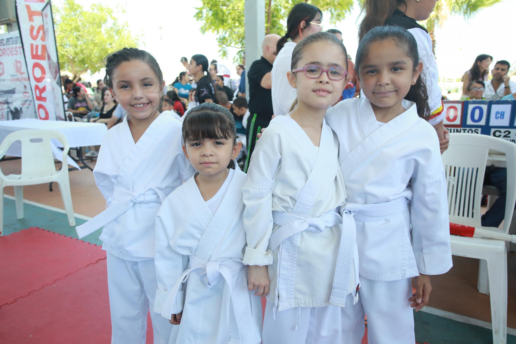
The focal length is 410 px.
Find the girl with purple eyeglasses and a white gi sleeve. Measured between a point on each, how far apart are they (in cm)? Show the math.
Girl with purple eyeglasses: pixel (304, 210), depth ≈ 104.0 cm
White gi sleeve: pixel (429, 213), depth ≈ 105.4 cm
Offset in the image plane ≈ 32.4 cm
Depth offset = 105.4 - 104.0 = 1.4 cm
Distance = sqrt(offset in the image plane^2 + depth offset^2) = sqrt(32.4^2 + 1.4^2) = 32.4 cm
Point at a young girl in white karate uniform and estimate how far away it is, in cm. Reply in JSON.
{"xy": [392, 184], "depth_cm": 105.2}
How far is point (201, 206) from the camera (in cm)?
110.3
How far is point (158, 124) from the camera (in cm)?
123.5
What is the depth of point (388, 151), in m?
1.037
